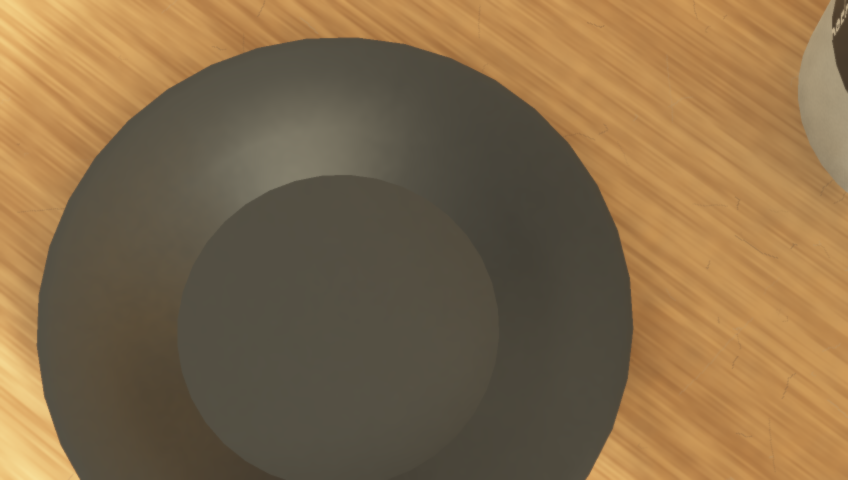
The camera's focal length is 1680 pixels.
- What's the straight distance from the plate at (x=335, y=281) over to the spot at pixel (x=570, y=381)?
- About 67mm
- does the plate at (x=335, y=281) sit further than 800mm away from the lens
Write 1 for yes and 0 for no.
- 0
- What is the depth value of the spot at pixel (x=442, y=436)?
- About 427mm
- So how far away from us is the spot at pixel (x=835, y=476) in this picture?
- About 428mm
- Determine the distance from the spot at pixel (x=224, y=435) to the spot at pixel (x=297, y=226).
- About 58mm
